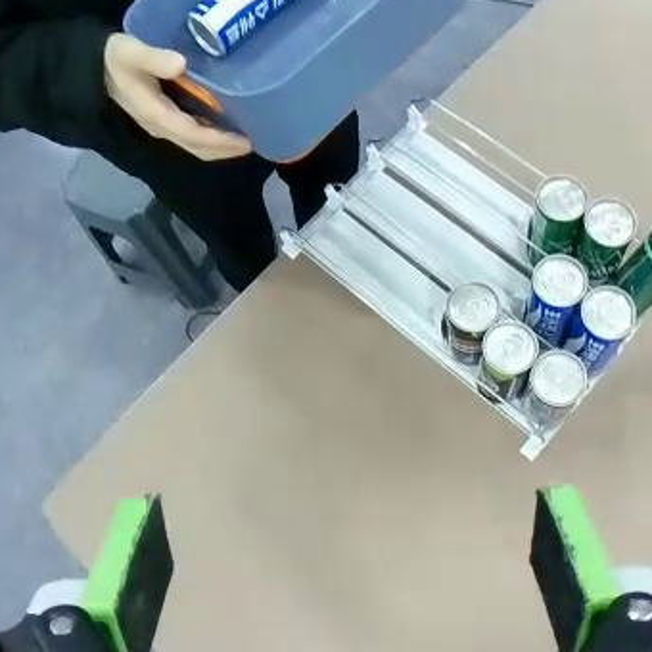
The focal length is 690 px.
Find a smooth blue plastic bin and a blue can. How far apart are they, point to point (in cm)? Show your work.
Smooth blue plastic bin: pixel (351, 33), depth ≈ 50.0 cm
Blue can: pixel (560, 279), depth ≈ 61.8 cm
Gap across the image ≈ 26.7 cm
Depth gap = 61.8 − 50.0 = 11.8 cm
Distance = √(gap across the image² + depth gap²) = √(26.7² + 11.8²) = 29.2 cm
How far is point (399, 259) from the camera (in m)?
0.795
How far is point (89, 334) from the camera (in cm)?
181.3
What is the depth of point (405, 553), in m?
0.679
